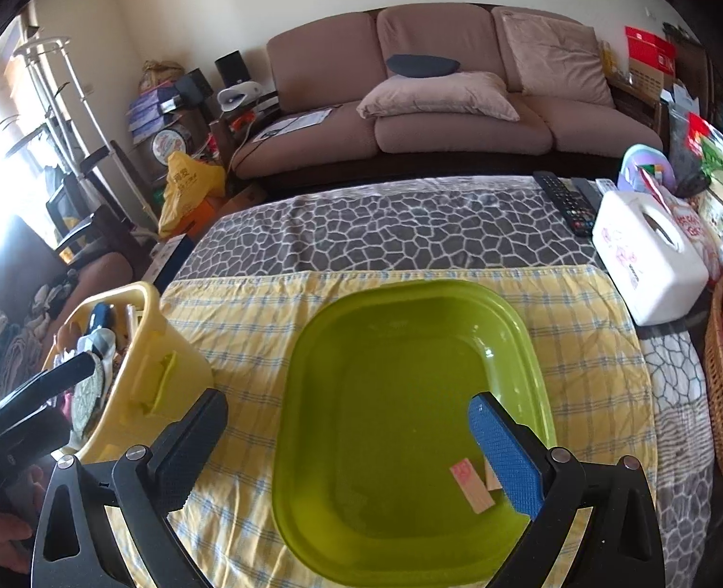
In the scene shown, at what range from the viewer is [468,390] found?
258 mm

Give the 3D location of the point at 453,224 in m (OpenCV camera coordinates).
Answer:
(0.141, -0.106, 0.426)

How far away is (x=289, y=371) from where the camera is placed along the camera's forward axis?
0.858 feet

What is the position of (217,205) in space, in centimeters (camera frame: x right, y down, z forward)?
(-57.9, -36.5, 104.6)

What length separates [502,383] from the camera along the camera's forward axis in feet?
0.802

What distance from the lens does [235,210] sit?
99.2 centimetres

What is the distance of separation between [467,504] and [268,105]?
1.811 meters

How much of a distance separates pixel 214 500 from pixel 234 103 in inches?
55.33

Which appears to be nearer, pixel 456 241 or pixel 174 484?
pixel 174 484

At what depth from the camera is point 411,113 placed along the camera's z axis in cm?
82.7

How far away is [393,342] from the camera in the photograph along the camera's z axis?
31.1 cm

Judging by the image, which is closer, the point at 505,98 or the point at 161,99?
the point at 505,98

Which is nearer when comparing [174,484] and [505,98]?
[174,484]

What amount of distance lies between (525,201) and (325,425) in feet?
1.518

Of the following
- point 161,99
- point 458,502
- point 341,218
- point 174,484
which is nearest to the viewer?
point 174,484

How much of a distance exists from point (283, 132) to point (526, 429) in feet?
3.990

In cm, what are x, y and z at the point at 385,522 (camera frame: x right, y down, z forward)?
(2.3, 19.2, 19.3)

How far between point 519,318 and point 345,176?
37.08 inches

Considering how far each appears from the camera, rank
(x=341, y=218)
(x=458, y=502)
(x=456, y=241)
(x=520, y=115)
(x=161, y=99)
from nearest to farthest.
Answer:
(x=458, y=502)
(x=456, y=241)
(x=341, y=218)
(x=520, y=115)
(x=161, y=99)

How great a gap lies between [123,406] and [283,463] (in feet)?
0.455

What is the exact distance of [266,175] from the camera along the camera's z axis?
108.0 centimetres

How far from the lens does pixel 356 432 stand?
25.6 centimetres

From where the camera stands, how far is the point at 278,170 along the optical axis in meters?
1.029
